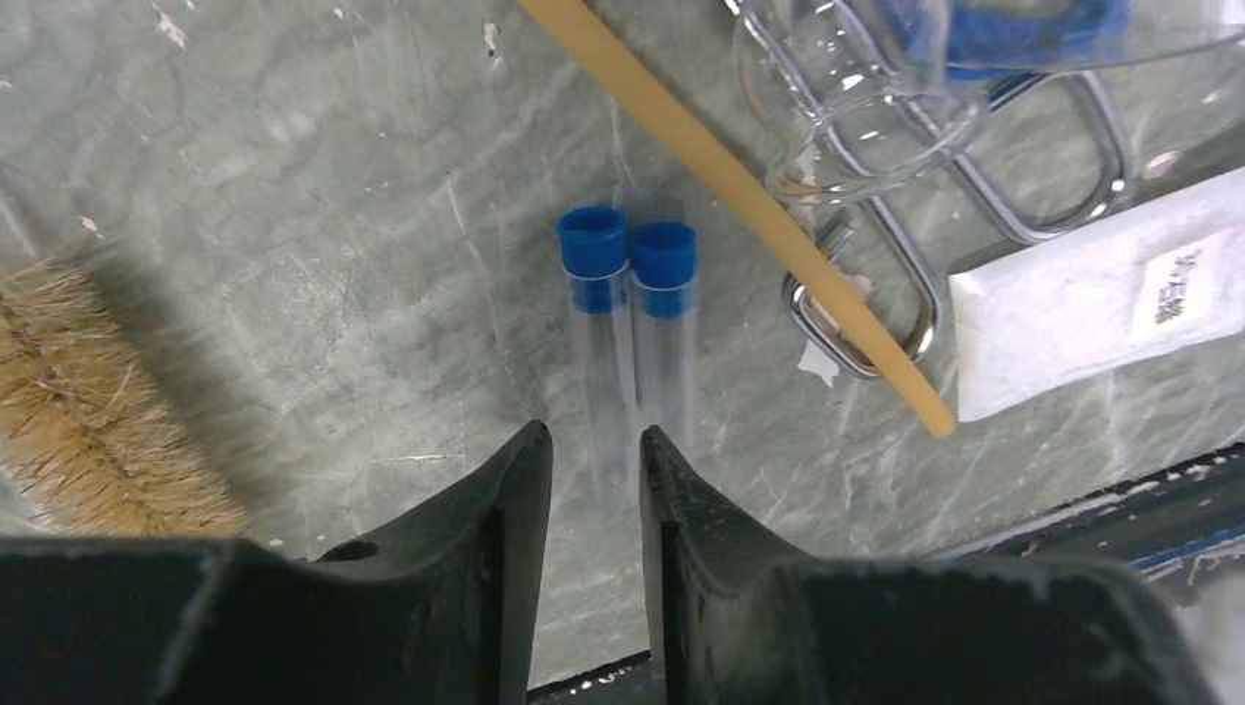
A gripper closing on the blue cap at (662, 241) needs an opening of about 12 mm.
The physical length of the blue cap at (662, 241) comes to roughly 19 mm.
